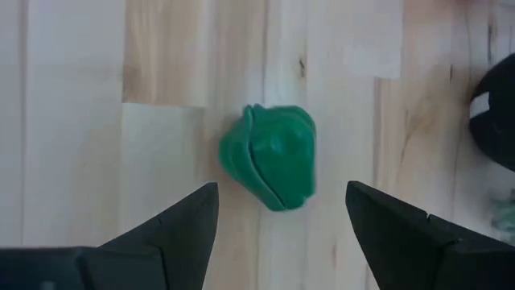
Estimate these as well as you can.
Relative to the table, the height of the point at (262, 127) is 3.9 cm.
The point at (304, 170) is 3.9 cm above the table.
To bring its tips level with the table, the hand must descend 5.0 cm.
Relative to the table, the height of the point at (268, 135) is 4.1 cm.
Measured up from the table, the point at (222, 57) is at 0.0 cm.
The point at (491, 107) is 2.6 cm above the table.
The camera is 15.4 cm above the table.
